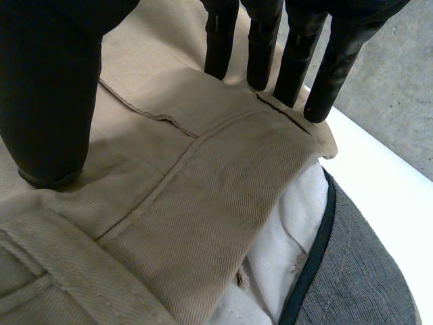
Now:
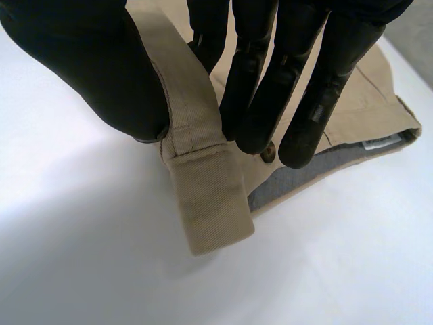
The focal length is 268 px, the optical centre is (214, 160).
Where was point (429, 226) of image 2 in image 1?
out of view
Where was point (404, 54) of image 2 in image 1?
[381, 138]
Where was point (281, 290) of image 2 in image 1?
out of view
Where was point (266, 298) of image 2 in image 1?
out of view
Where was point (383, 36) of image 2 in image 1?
[351, 120]
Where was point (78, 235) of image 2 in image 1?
out of view
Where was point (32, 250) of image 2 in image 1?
out of view
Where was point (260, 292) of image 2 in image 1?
out of view
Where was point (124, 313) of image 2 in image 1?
out of view
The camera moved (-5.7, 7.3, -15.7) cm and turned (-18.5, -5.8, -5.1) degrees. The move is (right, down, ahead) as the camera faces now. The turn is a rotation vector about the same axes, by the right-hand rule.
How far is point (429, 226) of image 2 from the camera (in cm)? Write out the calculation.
Match in image 1: out of view, so can't triangulate
Estimated depth: about 28.4 cm
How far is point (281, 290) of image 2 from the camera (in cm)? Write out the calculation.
Match in image 1: out of view, so can't triangulate
Estimated depth: about 17.6 cm
